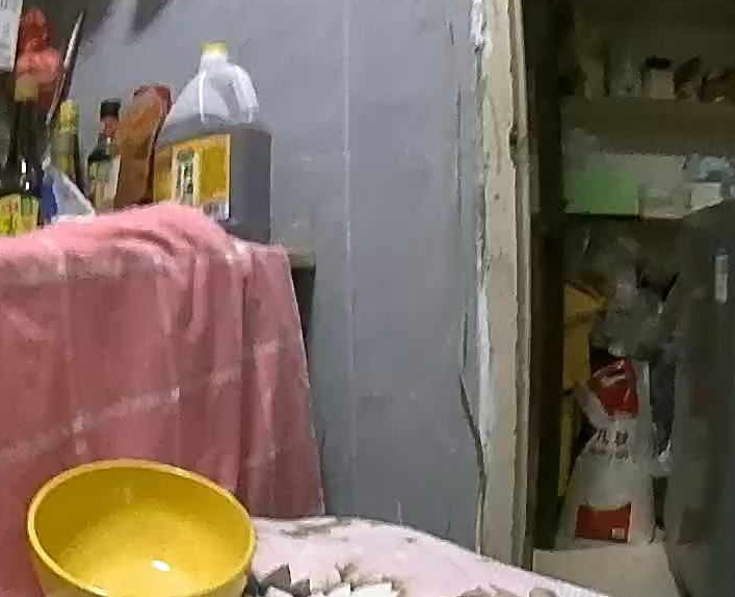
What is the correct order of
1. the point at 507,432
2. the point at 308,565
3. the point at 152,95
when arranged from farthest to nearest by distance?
the point at 152,95
the point at 507,432
the point at 308,565

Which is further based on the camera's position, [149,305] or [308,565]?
[149,305]

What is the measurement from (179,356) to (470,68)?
47.6 centimetres

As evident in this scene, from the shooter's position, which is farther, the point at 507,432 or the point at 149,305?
the point at 507,432

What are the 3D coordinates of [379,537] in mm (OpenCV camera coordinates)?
(8, 168, 431)

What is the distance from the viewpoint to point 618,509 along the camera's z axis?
4.891ft

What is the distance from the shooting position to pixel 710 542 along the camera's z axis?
982mm

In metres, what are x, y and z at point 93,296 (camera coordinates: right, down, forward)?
(-0.196, -0.008, 0.431)

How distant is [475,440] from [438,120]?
1.269 feet

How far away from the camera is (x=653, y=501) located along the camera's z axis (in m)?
1.492

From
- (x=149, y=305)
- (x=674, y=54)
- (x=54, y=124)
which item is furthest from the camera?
(x=674, y=54)

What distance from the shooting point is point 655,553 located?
54.72 inches

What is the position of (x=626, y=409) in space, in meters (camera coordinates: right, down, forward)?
(0.654, 0.263, 1.505)

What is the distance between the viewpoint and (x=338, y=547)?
0.411 meters

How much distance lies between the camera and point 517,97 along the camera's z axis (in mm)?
732

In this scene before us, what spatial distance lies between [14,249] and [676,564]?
1.413 m

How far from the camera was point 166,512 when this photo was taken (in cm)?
40.1

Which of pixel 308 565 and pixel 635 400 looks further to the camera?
pixel 635 400

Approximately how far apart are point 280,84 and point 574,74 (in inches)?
53.86

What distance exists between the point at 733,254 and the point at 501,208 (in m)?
0.510

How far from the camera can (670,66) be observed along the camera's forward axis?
178.4 cm

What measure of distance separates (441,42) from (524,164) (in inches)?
7.19

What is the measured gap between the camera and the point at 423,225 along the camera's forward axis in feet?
2.469
